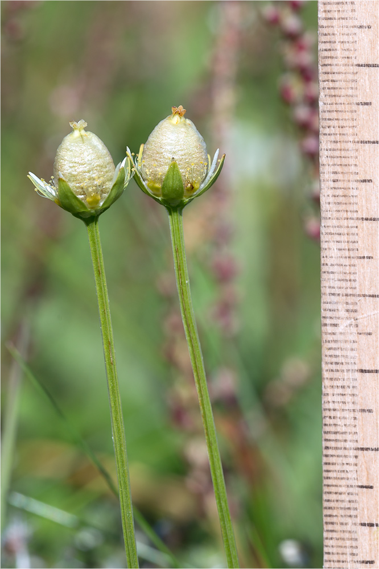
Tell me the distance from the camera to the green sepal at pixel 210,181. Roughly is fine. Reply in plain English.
I'd estimate 12 cm.
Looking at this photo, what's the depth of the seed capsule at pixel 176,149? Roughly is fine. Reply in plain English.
12 cm from the camera.
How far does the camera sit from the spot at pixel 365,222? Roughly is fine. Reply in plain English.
It's roughly 13 cm from the lens.
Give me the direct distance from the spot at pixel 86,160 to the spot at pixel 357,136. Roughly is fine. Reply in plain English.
Around 4 cm, point to point.
